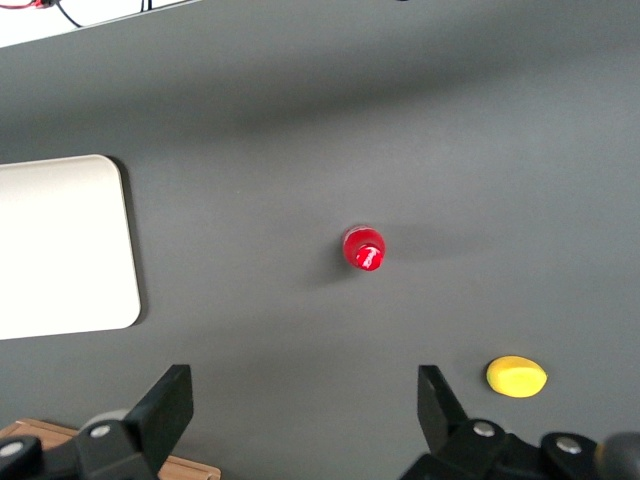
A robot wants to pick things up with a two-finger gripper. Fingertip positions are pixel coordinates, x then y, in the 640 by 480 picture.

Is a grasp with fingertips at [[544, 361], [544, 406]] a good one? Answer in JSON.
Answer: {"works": false, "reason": "slips"}

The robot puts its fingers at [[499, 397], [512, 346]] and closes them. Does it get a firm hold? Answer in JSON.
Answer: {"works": true}

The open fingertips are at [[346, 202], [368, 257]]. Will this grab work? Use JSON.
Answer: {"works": false, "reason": "finger_hits_object"}

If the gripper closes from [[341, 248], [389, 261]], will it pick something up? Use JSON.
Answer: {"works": true}

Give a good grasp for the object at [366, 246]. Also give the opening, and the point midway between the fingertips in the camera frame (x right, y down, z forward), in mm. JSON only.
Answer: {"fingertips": [[344, 264], [384, 236]], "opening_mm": 63, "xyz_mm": [51, 12, 494]}

